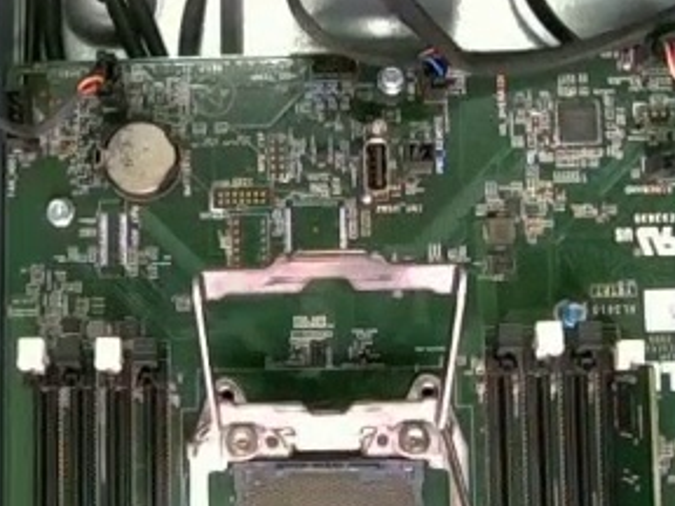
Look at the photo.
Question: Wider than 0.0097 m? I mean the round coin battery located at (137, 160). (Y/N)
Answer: Y

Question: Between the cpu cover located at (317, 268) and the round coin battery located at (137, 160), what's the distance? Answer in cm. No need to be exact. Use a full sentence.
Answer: The distance from the cpu cover located at (317, 268) to the round coin battery located at (137, 160) is 6 cm.

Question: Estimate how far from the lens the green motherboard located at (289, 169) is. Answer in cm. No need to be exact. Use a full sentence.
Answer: The distance from the camera to the green motherboard located at (289, 169) is 26 cm.

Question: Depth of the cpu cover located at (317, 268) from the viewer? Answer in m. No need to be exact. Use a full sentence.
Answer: Looking through the camera, the cpu cover located at (317, 268) is about 0.25 m away.

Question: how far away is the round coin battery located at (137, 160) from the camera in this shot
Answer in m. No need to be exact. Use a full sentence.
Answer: The round coin battery located at (137, 160) has a depth from the camera of 0.26 m.

